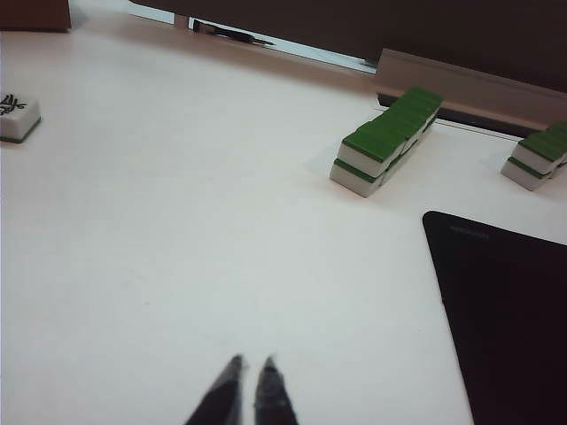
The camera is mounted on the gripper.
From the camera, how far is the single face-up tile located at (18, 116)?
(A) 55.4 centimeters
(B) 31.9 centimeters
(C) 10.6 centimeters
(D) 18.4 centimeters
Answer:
(B) 31.9 centimeters
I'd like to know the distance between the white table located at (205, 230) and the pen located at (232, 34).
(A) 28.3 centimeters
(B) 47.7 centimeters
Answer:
(B) 47.7 centimeters
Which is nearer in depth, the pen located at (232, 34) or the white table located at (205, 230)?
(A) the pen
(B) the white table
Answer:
(B) the white table
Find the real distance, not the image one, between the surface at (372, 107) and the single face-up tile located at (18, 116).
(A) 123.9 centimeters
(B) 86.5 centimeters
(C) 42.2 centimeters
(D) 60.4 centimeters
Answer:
(C) 42.2 centimeters
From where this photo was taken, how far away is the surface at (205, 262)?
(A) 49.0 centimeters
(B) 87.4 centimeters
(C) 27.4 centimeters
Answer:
(C) 27.4 centimeters
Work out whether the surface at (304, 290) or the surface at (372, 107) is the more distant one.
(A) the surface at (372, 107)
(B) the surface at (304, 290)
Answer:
(A) the surface at (372, 107)
